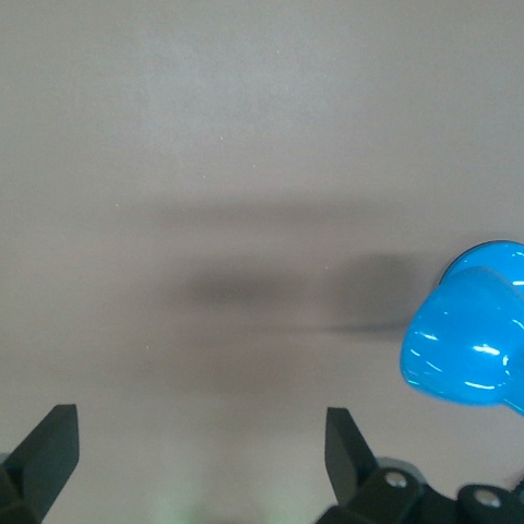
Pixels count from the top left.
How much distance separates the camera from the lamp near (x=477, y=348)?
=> Close to 11.8in.
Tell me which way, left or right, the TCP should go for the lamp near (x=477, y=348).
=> Right, judging by the image.
